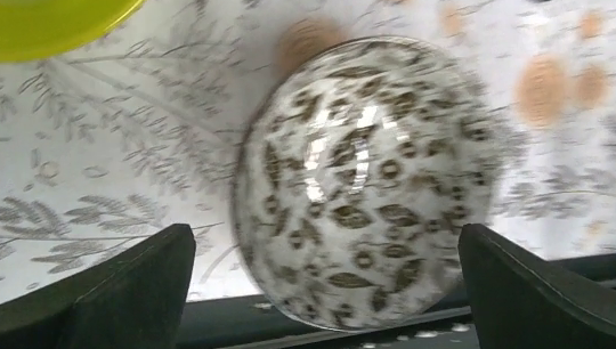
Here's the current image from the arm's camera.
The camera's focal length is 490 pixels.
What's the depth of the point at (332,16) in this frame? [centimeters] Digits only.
22.7
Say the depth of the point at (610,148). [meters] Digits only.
0.317
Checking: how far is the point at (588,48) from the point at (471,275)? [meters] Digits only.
0.225
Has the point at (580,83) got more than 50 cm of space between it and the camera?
no
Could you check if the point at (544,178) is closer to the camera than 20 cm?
no
